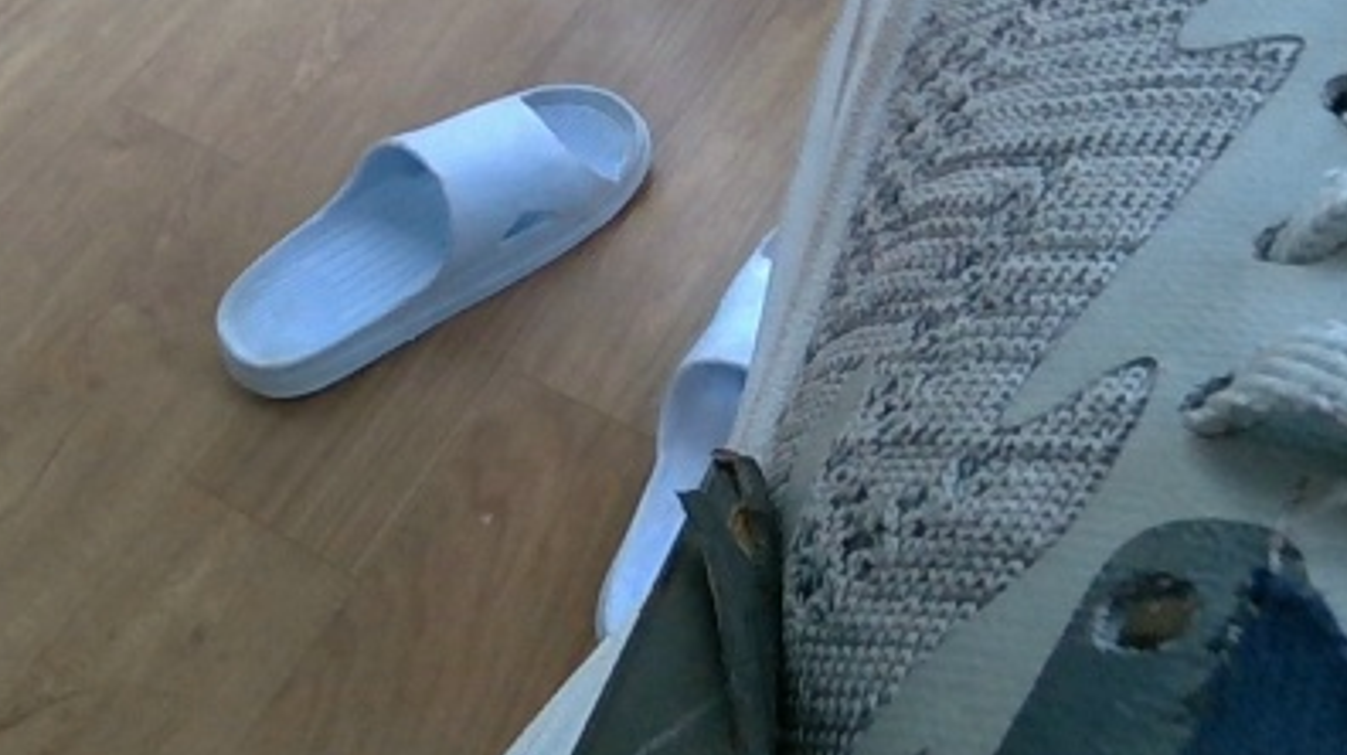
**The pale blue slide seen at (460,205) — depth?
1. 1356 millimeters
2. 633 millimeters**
2

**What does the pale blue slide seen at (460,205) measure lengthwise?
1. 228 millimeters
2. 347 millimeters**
1

